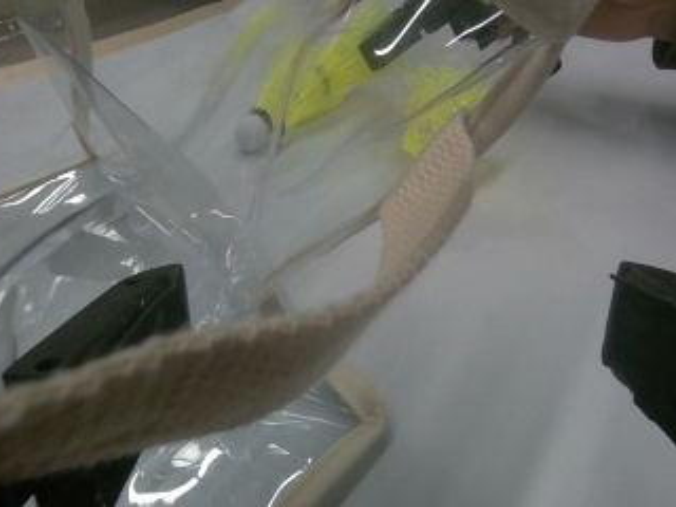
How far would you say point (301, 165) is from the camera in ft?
0.959

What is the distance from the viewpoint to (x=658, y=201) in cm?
27.1

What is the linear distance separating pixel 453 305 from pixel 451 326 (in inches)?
0.49

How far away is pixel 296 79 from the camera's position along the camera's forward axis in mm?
308

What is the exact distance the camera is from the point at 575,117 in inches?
13.68

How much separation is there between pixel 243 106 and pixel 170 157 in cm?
8.3

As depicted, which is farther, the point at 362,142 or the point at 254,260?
the point at 362,142

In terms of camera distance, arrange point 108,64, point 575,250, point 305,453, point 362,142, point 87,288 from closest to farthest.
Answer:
point 305,453, point 87,288, point 575,250, point 362,142, point 108,64

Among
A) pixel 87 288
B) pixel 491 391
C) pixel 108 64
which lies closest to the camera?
pixel 491 391

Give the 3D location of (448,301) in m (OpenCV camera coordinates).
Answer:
(0.051, 0.022, 0.210)

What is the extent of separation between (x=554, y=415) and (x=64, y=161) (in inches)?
12.11

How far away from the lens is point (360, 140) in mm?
318

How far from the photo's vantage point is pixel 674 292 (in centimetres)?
7.5

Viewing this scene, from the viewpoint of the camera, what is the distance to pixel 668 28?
28.5cm

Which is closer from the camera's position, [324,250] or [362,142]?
[324,250]

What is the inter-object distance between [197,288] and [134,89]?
23.8 centimetres

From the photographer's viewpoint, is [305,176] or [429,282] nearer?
[429,282]

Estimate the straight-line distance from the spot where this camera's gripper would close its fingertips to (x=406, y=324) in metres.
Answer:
0.093

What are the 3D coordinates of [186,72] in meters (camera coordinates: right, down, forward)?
(-0.131, -0.157, 0.397)

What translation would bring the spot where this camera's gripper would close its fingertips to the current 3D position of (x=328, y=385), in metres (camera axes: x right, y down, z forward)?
(-0.016, 0.042, 0.056)

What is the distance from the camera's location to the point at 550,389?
178mm

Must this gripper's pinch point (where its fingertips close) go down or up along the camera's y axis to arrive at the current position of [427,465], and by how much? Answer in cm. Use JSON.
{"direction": "down", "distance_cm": 6.6}

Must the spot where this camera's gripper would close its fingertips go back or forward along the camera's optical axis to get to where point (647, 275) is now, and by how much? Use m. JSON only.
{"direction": "back", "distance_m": 0.032}

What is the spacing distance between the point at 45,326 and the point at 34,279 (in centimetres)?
3.3

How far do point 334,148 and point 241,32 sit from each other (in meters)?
0.245

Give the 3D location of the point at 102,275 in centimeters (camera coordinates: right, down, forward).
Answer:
(-11.1, 1.1, 21.8)

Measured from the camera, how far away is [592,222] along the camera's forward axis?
255 millimetres
